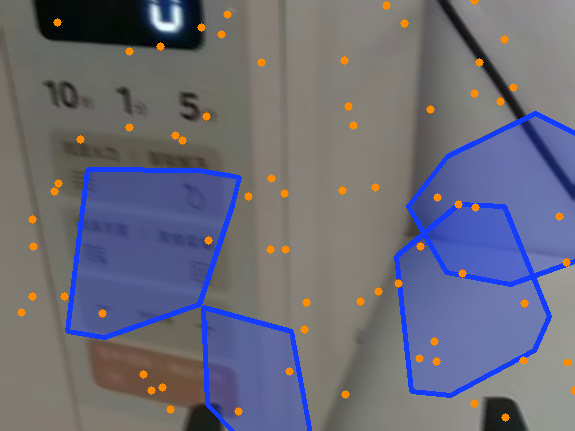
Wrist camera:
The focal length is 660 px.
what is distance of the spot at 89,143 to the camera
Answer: 0.204 meters.
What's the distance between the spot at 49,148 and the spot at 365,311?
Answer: 0.218 meters.
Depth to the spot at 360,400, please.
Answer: 0.354 meters.
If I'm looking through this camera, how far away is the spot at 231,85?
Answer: 0.179 meters.
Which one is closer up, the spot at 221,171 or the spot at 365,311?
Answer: The spot at 221,171.
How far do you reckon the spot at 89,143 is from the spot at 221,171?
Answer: 0.044 meters.
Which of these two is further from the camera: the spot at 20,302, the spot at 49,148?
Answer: The spot at 20,302.
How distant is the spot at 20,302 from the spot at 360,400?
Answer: 0.187 meters.
